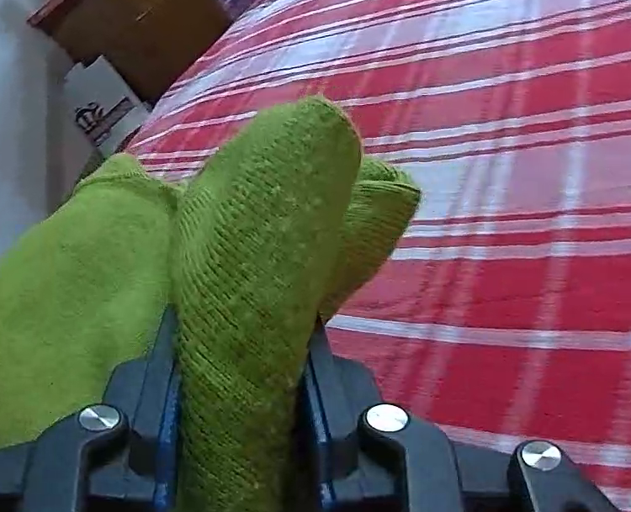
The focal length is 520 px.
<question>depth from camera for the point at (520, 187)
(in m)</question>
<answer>0.212 meters.</answer>
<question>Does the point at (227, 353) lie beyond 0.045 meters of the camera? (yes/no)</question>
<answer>Yes</answer>
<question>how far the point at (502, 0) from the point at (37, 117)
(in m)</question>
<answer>The distance is about 1.769 meters.</answer>
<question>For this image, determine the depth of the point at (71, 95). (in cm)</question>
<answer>Maybe 164.6 centimeters.</answer>
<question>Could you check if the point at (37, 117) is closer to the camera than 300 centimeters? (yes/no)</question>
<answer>Yes</answer>
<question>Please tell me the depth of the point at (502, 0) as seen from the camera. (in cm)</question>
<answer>Roughly 31.2 centimeters from the viewpoint.</answer>
